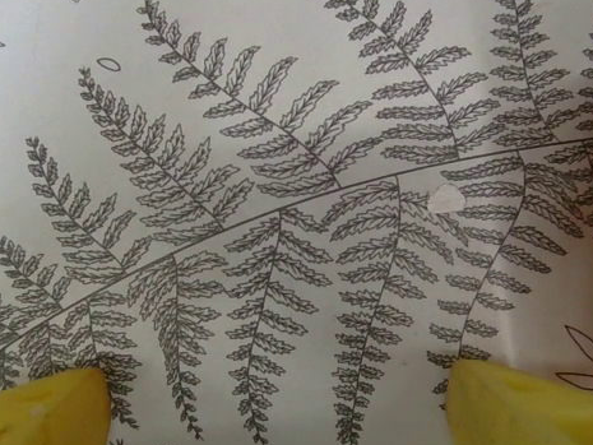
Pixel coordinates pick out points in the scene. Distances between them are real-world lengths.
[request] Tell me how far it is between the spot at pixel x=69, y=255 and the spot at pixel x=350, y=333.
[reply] ~5.8 cm
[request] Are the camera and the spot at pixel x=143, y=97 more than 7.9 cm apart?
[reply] yes
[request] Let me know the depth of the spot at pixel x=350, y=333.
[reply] ~9.9 cm
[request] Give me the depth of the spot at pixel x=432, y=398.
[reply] ~9.9 cm
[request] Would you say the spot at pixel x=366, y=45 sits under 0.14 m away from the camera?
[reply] yes
